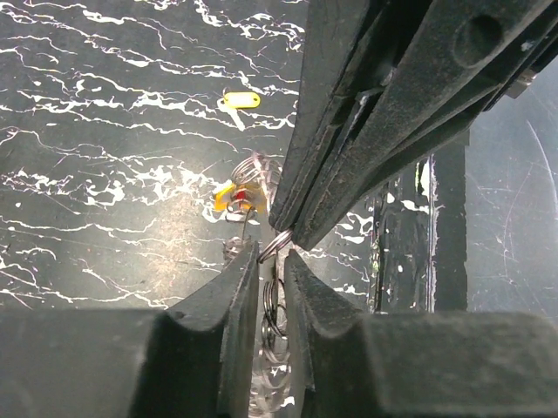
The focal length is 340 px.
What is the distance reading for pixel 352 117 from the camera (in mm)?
95

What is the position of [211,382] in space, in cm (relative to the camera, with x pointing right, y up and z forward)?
(-1.0, -2.8, 5.6)

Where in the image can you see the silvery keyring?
(274, 300)

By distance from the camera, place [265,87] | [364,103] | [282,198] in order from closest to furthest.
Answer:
[364,103]
[282,198]
[265,87]

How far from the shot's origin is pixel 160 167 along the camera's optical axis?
0.412 m

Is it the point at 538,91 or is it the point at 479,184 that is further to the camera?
the point at 538,91

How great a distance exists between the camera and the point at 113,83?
431mm

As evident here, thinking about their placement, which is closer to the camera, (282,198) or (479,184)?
(282,198)

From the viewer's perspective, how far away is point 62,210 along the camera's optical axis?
377 mm

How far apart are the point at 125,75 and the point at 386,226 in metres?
0.392

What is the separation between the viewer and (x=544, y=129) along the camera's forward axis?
552 millimetres

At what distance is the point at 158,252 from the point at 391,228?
295 mm

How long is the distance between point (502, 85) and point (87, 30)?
1.656 ft

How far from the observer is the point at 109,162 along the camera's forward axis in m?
0.402

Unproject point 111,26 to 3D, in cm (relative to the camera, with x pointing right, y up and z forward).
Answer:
(-21.6, 24.8, 45.3)

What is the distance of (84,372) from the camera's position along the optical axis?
30 millimetres

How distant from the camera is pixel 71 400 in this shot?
0.093ft

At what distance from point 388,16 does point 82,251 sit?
380 millimetres
